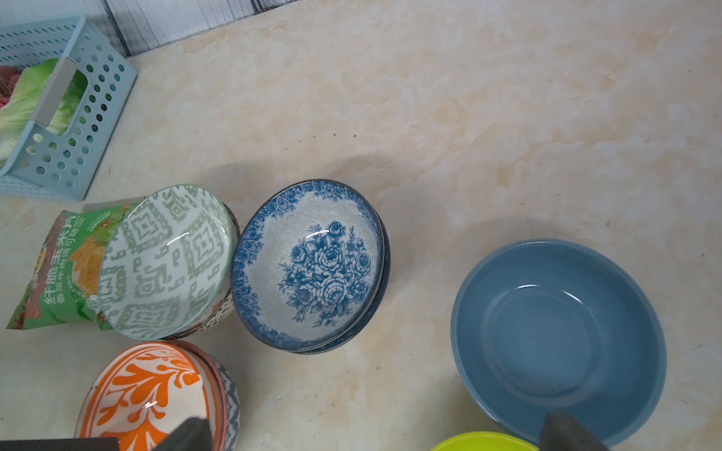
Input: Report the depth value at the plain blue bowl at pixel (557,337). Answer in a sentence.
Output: From where the picture was taken, the plain blue bowl at pixel (557,337) is about 22.9cm away.
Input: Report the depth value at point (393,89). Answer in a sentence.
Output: From where the picture was taken, point (393,89) is about 34.3cm away.
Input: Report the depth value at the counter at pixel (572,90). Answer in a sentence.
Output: From where the picture was taken, the counter at pixel (572,90) is about 28.5cm away.
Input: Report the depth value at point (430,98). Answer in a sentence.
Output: From where the picture was taken, point (430,98) is about 32.7cm away.
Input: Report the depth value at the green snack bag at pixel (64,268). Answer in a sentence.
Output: From where the picture was taken, the green snack bag at pixel (64,268) is about 34.1cm away.
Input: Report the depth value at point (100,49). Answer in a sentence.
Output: From where the picture was taken, point (100,49) is about 43.4cm away.
